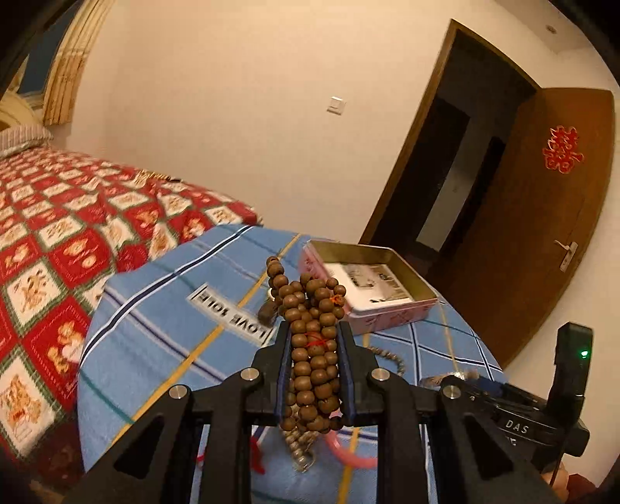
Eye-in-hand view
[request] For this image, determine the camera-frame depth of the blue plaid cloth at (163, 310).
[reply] About 19.7cm.
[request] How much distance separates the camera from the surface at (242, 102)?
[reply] Depth: 116.4cm.
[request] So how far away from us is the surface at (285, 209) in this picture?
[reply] The camera is 147.8cm from the surface at (285, 209).
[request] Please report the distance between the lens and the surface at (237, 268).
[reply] Roughly 31.8cm from the viewpoint.
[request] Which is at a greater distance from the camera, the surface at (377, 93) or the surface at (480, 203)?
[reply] The surface at (480, 203) is the more distant one.
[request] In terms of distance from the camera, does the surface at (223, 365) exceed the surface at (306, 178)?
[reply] nope
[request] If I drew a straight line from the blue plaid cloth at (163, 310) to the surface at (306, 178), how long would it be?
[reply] It comes to 131.3cm.
